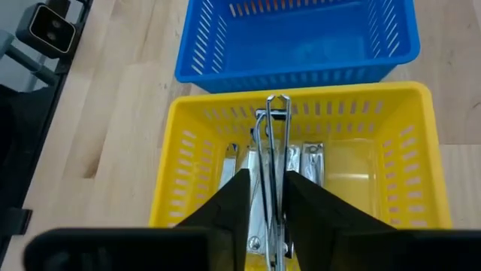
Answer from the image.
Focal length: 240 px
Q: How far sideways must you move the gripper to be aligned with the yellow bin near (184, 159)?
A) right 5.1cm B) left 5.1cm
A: B
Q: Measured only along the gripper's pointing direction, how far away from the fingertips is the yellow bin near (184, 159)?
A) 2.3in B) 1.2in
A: A
